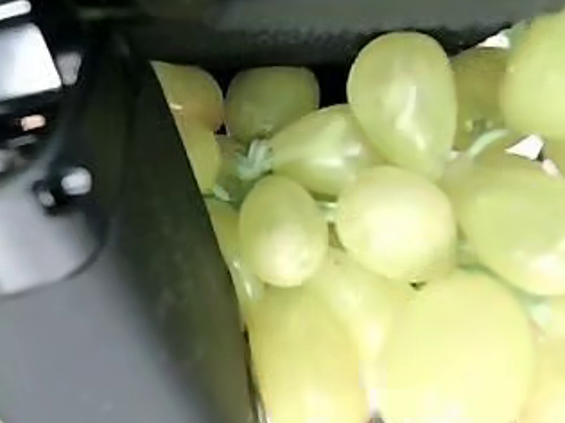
**Question:** Depth reading at the spot at pixel 289,373?
A. 771 mm
B. 196 mm
C. 99 mm
D. 389 mm
**Answer:** C

**Question:** What's the z-distance of the spot at pixel 151,117 from the camera?
A. 143 mm
B. 74 mm
C. 38 mm
D. 276 mm
**Answer:** B

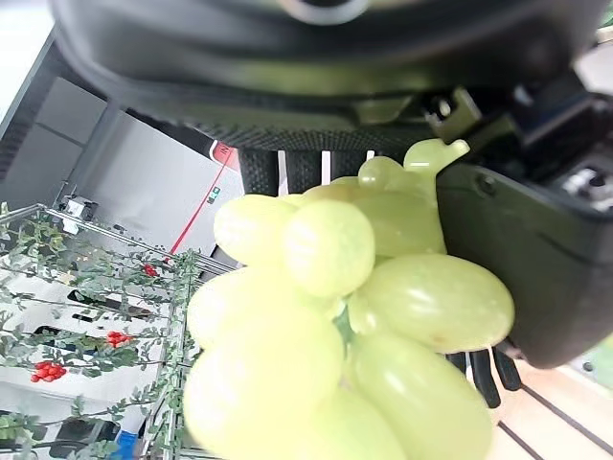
**Question:** Depth reading at the spot at pixel 385,381?
A. 61 mm
B. 36 mm
**Answer:** A

**Question:** What's the z-distance of the spot at pixel 274,25 from the camera?
A. 69 mm
B. 43 mm
**Answer:** B

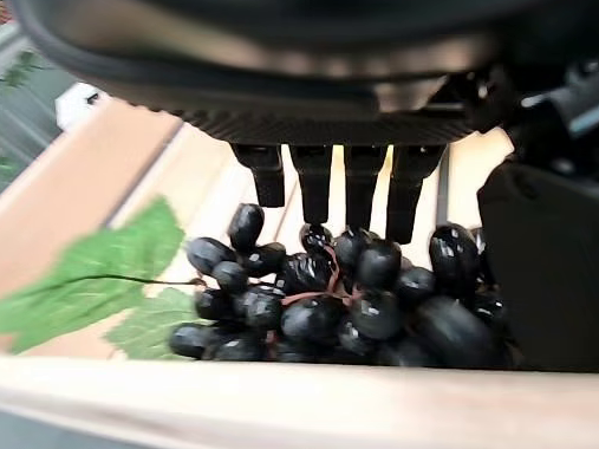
**Question:** Depth reading at the spot at pixel 364,281?
A. 79 mm
B. 51 mm
C. 33 mm
D. 123 mm
**Answer:** D

**Question:** What's the z-distance of the spot at pixel 273,431 from the camera?
A. 53 mm
B. 82 mm
**Answer:** B

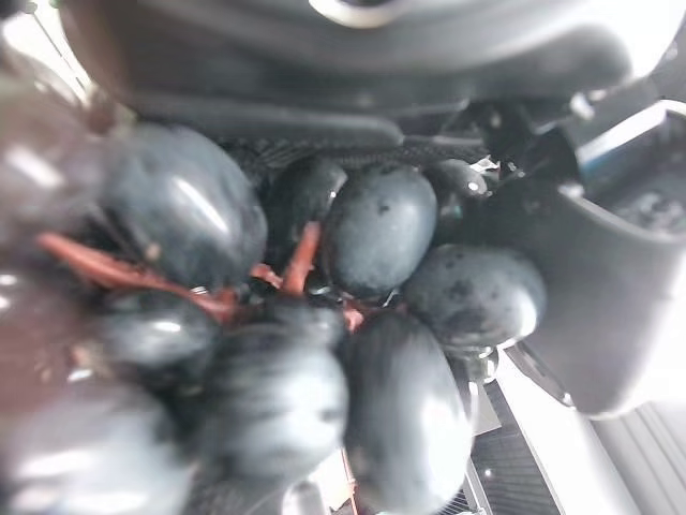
**Question:** Depth reading at the spot at pixel 69,333?
A. 109 mm
B. 62 mm
**Answer:** B

**Question:** What's the z-distance of the spot at pixel 585,391 from the camera?
A. 310 mm
B. 145 mm
C. 68 mm
**Answer:** C

